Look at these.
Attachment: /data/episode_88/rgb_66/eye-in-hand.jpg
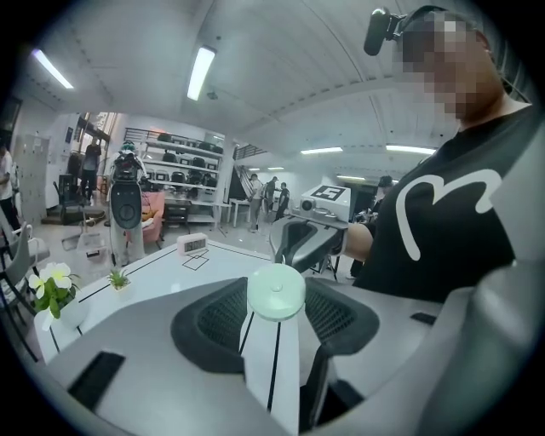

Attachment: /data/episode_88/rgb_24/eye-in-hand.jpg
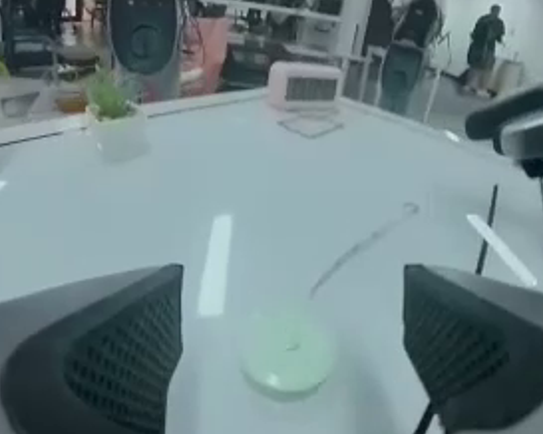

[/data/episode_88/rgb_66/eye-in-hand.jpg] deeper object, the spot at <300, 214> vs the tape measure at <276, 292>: the spot at <300, 214>
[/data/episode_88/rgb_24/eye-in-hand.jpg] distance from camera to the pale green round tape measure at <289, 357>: 173 mm
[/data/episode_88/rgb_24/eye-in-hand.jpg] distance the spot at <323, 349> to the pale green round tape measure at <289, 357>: 20 mm
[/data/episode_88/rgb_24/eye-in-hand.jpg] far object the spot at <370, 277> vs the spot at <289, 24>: the spot at <289, 24>
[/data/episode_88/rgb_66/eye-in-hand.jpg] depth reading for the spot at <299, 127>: 2764 mm
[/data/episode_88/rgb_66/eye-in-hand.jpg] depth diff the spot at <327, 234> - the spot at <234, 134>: -3246 mm
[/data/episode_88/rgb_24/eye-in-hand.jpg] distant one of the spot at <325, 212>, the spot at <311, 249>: the spot at <325, 212>
